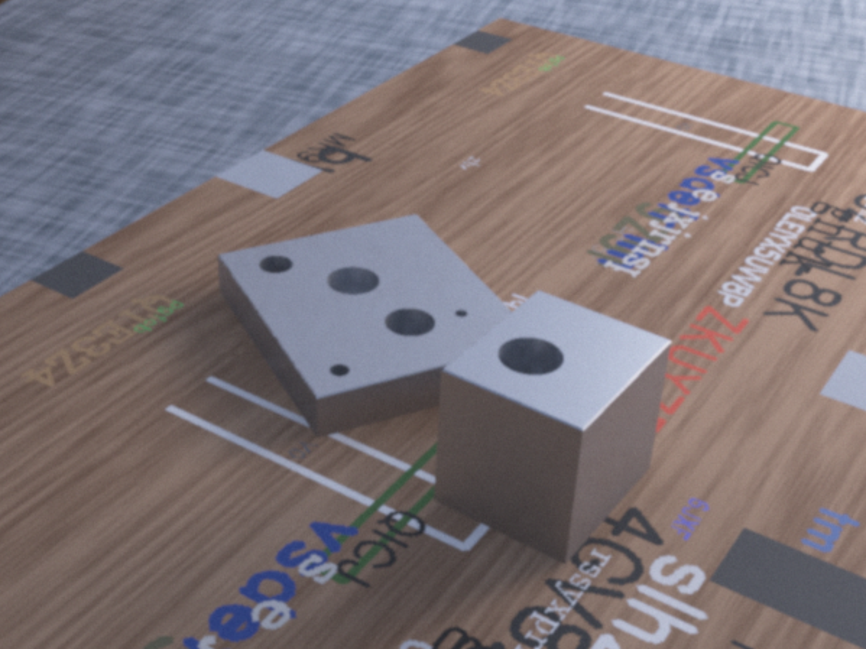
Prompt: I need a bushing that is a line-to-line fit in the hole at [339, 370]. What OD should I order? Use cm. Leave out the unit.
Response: 0.7

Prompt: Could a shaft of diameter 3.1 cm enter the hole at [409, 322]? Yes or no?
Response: No.

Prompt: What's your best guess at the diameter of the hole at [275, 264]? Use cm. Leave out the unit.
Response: 1.4

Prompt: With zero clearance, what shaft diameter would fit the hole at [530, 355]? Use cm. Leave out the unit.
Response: 2.1

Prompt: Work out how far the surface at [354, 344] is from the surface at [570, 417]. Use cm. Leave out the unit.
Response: 11.7

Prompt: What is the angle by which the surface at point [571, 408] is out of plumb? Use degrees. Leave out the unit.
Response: 90

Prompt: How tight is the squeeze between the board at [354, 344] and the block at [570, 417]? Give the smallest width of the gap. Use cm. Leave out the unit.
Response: 1.7

